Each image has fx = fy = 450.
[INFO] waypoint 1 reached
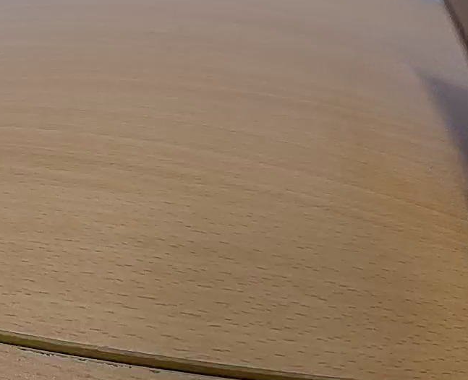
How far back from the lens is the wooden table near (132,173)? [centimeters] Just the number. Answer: 18.2
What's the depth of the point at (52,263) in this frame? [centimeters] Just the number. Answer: 13.8
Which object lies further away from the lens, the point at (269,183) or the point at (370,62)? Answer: point at (370,62)
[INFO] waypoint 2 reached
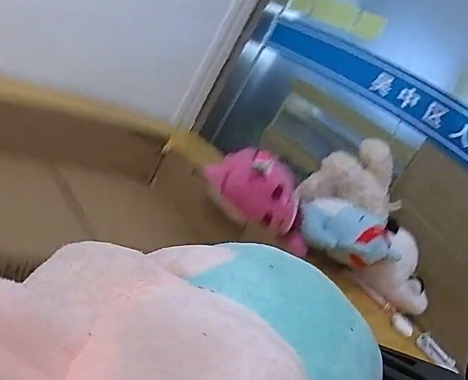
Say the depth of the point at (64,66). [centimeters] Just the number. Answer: 99.8
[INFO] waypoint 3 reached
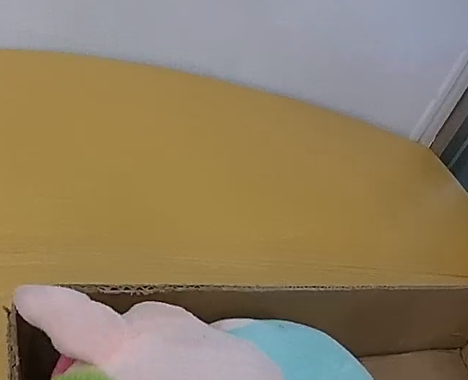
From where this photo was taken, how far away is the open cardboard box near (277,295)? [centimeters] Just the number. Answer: 25.0
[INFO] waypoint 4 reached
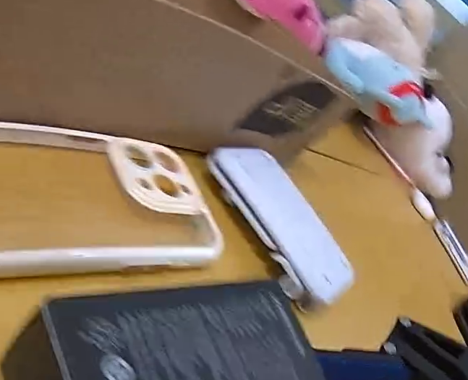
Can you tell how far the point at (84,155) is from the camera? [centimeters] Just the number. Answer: 20.9
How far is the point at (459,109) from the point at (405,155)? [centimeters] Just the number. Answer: 18.2
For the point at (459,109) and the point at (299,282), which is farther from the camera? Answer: point at (459,109)
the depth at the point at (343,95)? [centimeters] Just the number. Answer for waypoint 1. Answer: 27.9
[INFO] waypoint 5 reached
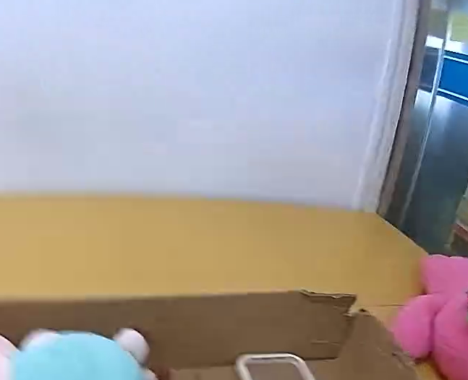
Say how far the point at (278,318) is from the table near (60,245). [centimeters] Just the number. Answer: 34.2
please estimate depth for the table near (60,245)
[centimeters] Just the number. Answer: 59.9
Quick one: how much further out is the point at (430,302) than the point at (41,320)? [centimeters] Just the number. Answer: 21.0
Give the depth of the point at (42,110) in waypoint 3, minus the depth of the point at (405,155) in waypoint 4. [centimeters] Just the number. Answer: -26.3
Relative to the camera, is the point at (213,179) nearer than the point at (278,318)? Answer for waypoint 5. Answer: Nope.
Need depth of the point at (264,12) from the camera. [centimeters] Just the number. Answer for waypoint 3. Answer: 67.3
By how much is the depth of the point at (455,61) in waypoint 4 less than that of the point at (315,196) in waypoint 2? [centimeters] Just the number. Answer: 15.2
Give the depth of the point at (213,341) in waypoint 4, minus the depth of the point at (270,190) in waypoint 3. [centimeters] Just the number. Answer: -36.3
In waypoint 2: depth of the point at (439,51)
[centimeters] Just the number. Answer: 92.4
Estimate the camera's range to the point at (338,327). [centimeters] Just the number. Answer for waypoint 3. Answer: 29.6
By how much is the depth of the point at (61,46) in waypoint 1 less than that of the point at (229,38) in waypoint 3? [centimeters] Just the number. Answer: 40.6
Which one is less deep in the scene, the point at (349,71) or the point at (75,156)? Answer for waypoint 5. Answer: point at (75,156)
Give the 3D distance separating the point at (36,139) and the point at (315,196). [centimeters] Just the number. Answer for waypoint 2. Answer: 56.9
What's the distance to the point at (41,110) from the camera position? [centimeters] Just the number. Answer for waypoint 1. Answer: 21.2
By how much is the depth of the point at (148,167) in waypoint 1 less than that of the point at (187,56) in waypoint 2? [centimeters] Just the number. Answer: 101.2
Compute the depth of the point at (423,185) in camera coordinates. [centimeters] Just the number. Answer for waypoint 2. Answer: 91.3
